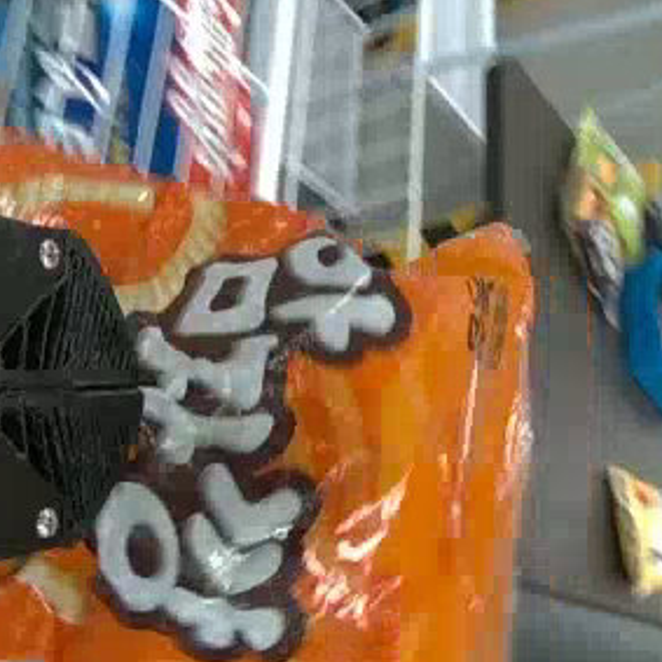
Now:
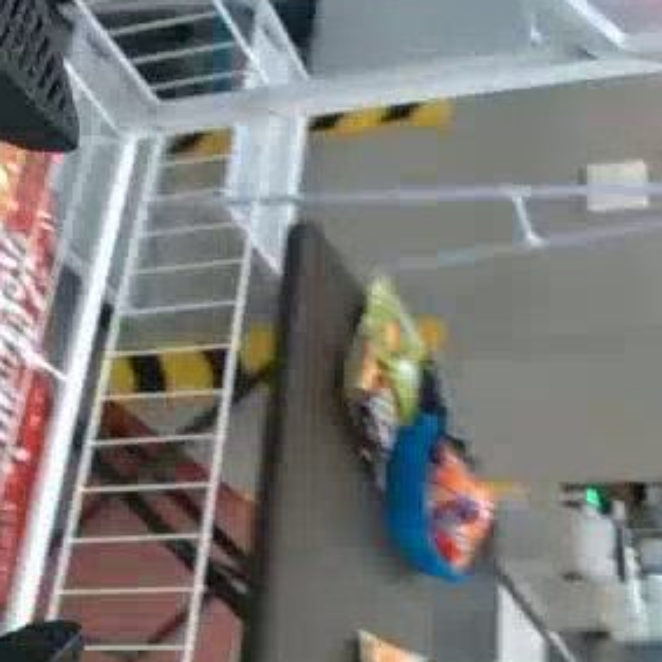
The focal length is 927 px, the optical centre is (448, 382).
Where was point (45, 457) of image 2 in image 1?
[258, 159]
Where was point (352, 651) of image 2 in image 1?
[602, 486]
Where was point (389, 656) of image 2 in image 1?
[643, 492]
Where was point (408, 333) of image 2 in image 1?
[624, 168]
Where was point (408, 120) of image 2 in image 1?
out of view
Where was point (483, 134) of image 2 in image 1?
out of view
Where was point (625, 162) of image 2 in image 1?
out of view
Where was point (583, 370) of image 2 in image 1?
out of view
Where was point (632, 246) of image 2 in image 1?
out of view
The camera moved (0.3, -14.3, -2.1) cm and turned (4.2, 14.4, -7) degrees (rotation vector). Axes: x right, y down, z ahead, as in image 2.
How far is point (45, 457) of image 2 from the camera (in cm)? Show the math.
In image 1: (258, 159)
Lens distortion: small
Corrected for the turn = (258, 159) rotated by (-4.2, -14.4, 7) degrees = (30, 177)
Shift in y = 177 − 457 = -280 px
Pixels from centre = 177 − 382 = -205 px
Depth = (focal length × move down − pixels from centre × move ahead) / shift = (927 × (-14.3) − (-205) × (-2.1)) / (-280) = (-13256.1 − 430.5) / (-280) = -13686.6 / (-280) = 48.9 cm
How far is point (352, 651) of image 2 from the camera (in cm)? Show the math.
In image 1: (602, 486)
Lens distortion: small
Corrected for the turn = (602, 486) rotated by (-4.2, -14.4, 7) degrees = (350, 558)
Shift in y = 558 − 651 = -93 px
Pixels from centre = 558 − 382 = 176 px
Depth = (focal length × move down − pixels from centre × move ahead) / shift = (927 × (-14.3) − 176 × (-2.1)) / (-93) = (-13256.1 − (-369.6)) / (-93) = -12886.5 / (-93) = 138.6 cm
